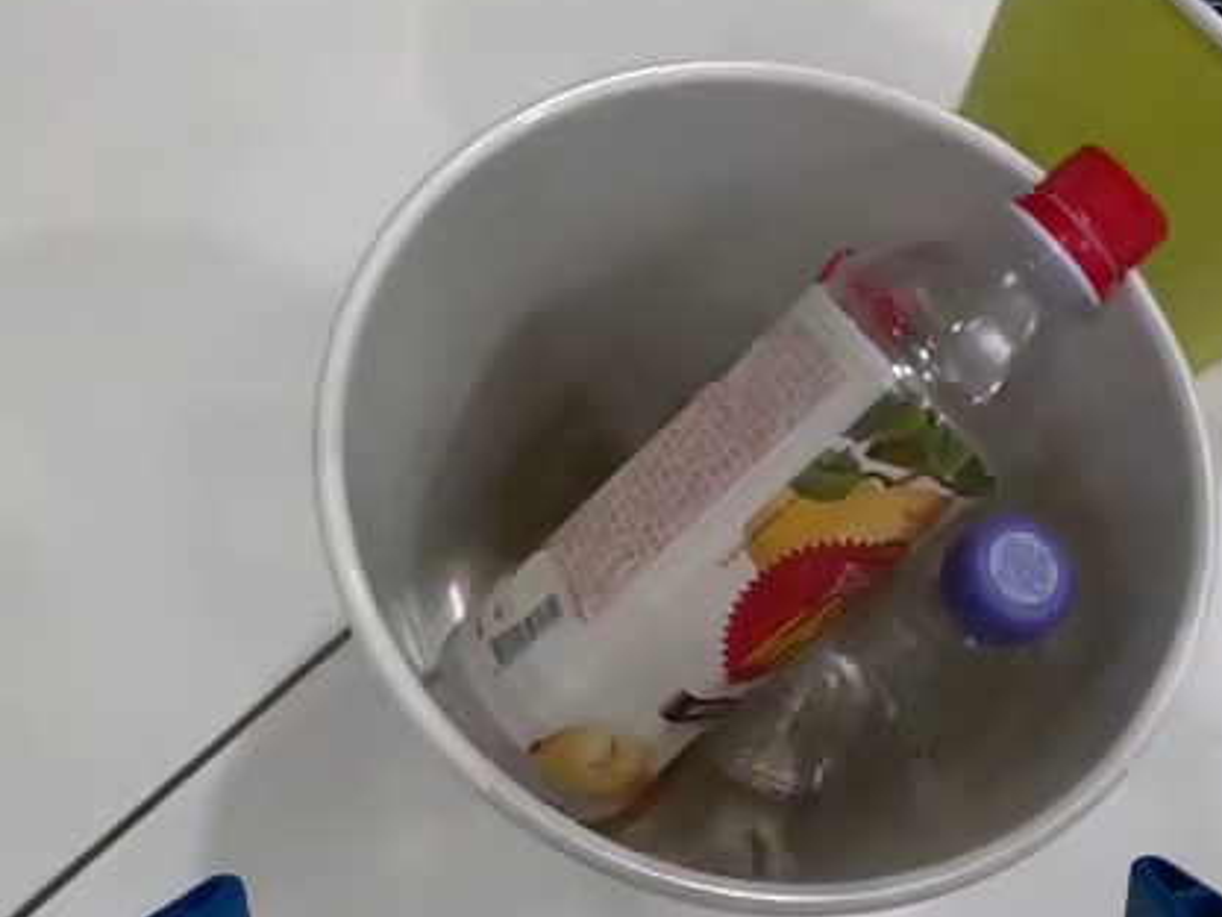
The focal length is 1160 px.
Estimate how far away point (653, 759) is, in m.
0.304
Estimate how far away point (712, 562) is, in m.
0.275
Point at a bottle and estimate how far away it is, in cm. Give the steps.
Position in the image: (873, 410)
Edge pixels: (520, 750), (1123, 173)
Span in pixels = √((1123 − 520)² + (750 − 173)²) = 835 px
True span ≈ 20.4 cm
Depth = focal length × true span / span in pixels = 1160 × 20.4 / 835 = 28.3 cm
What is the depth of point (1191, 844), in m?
0.484
